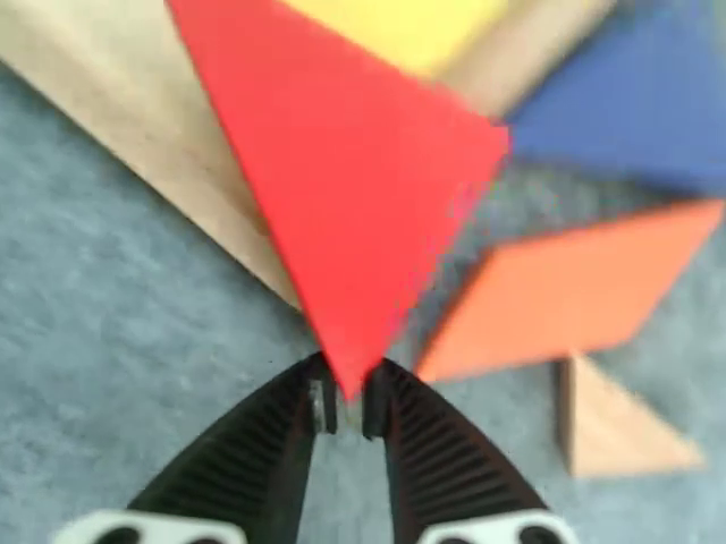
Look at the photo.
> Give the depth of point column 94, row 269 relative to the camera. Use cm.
11.9 cm
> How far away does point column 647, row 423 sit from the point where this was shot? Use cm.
12.3 cm
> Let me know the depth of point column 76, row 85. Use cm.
9.8 cm
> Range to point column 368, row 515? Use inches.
5.6 in
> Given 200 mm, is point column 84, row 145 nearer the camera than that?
yes
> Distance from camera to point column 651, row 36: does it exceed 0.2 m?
no
